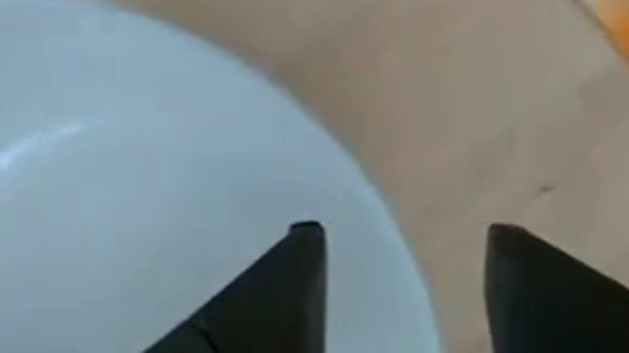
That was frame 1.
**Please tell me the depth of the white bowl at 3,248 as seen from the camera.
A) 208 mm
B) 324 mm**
A)

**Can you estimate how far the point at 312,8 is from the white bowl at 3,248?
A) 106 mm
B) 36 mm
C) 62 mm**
A)

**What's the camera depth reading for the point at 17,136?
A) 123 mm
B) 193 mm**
B)

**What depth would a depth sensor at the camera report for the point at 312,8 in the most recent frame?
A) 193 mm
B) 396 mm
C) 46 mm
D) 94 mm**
A)

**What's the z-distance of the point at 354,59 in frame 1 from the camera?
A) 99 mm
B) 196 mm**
B)

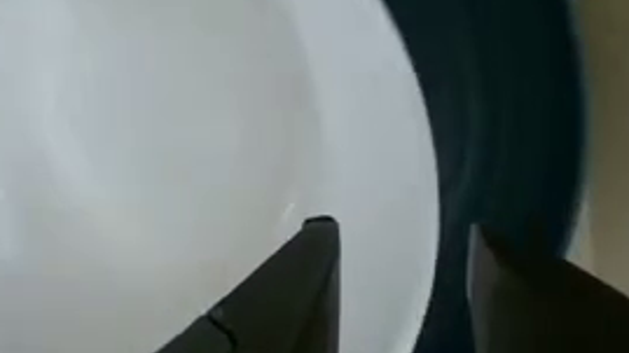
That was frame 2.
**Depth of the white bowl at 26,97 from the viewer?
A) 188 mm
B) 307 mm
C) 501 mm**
A)

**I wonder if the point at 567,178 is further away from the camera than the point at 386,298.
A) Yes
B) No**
A)

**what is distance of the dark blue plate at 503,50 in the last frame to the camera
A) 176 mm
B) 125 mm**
A)

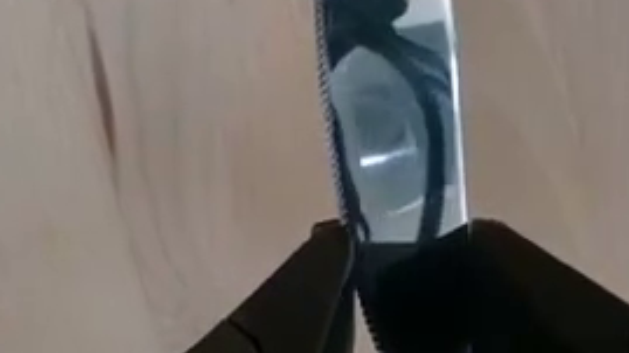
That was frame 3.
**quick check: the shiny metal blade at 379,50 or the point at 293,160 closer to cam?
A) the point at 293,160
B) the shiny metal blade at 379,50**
B)

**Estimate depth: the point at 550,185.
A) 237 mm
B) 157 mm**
B)

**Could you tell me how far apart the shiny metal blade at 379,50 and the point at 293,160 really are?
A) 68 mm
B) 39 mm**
A)

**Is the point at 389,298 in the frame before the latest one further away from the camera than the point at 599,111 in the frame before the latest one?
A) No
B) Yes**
A)

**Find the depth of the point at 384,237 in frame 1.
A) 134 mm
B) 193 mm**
A)

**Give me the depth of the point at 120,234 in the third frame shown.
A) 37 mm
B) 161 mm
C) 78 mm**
B)

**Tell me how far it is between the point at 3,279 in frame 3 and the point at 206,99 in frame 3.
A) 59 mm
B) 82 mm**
A)

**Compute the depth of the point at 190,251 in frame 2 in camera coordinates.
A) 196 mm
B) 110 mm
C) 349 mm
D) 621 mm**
A)

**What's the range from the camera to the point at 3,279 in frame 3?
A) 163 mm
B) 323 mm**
A)

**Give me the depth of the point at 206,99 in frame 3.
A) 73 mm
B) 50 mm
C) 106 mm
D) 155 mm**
D)

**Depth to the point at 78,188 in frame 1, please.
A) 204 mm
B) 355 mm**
A)

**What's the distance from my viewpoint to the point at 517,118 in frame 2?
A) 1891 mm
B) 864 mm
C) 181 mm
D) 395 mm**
C)

